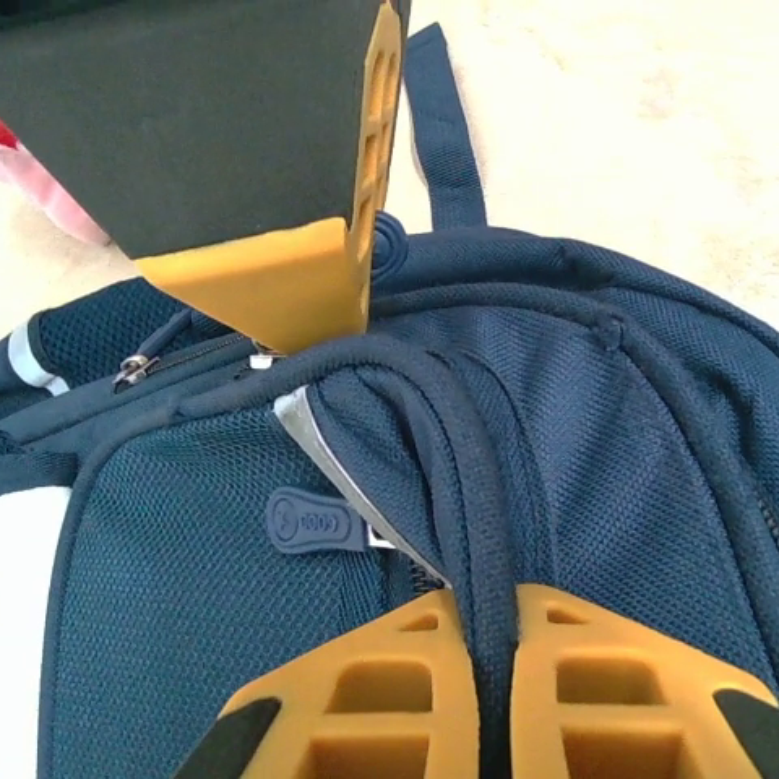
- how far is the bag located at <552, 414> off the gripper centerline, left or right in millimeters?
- 11 mm right.
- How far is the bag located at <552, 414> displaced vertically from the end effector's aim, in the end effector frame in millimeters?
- 16 mm up.
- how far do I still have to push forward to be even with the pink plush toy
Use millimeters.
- ~249 mm.
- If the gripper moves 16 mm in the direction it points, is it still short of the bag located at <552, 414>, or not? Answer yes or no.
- Yes.
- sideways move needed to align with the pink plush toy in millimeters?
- 237 mm left.
